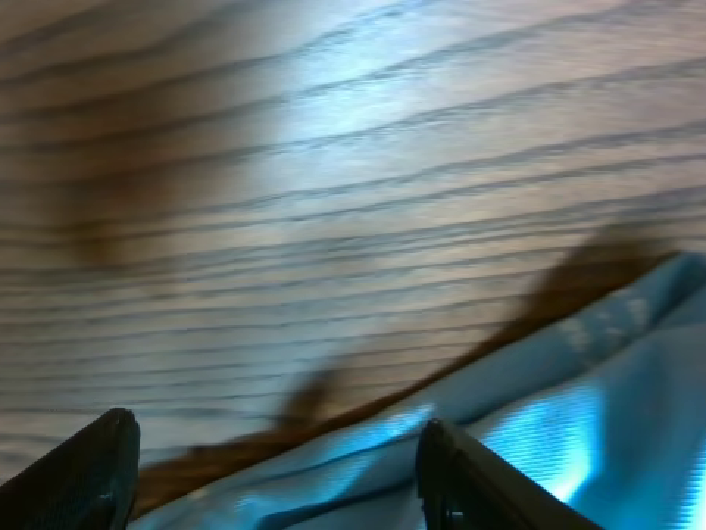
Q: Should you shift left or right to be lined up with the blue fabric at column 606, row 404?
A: right
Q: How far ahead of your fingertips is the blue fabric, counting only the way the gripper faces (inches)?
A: 0.9 inches
